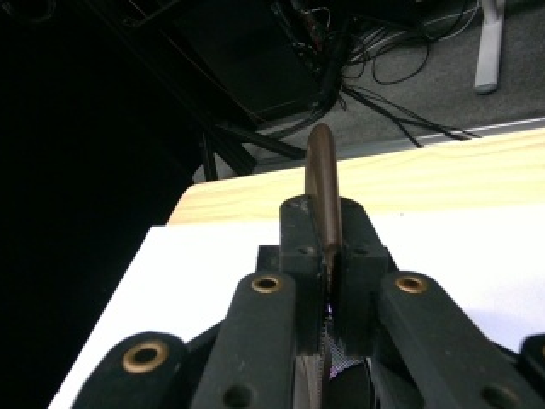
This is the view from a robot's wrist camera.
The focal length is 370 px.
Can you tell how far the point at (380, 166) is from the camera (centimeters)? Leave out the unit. 41.5
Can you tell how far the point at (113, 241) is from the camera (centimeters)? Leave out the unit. 132.8
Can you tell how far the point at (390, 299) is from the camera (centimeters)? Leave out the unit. 6.9
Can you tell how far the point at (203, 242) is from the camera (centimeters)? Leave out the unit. 48.4
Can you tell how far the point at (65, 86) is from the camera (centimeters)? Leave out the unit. 121.2
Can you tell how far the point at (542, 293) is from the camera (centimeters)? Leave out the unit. 23.3
